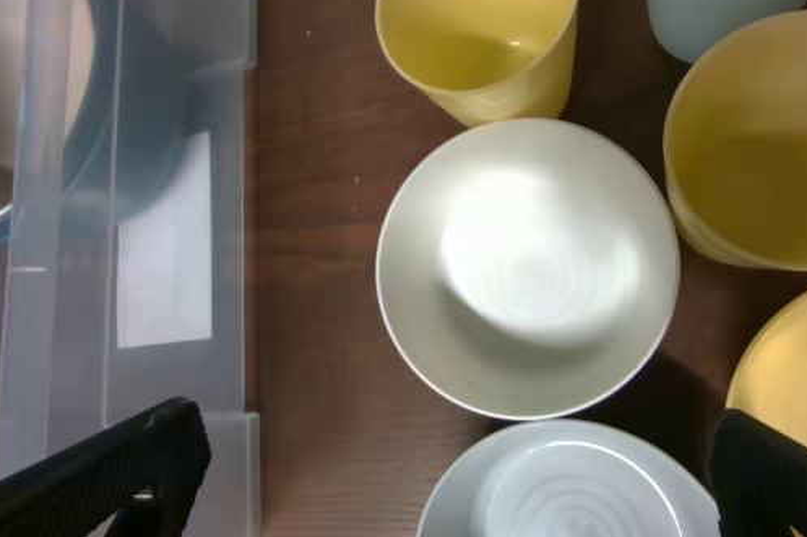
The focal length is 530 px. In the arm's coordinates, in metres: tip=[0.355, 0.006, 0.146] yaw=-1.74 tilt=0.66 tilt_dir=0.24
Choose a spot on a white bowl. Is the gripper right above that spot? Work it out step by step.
White bowl: pixel (526, 266)
Spot straight below the gripper: (542, 392)
Offset right in the image ~ -0.010 m
Offset up in the image ~ 0.055 m
Image right, in the arm's axes = (cos(yaw), sin(yaw)) = (cos(-1.74), sin(-1.74)) = (-0.168, -0.986)
Image up, in the arm's axes = (-sin(yaw), cos(yaw)) = (0.986, -0.168)
Move = offset right * image right + offset up * image up = -0.010 * (-0.168, -0.986) + 0.055 * (0.986, -0.168) = (0.056, 0.001) m
Target = tip + move = (0.355, 0.006) + (0.056, 0.001) = (0.411, 0.007) m
Distance to move = sqrt(0.056**2 + 0.001**2) = 0.056 m
Lined up (within 0.02 m)? 0.056 >= 0.02, so no
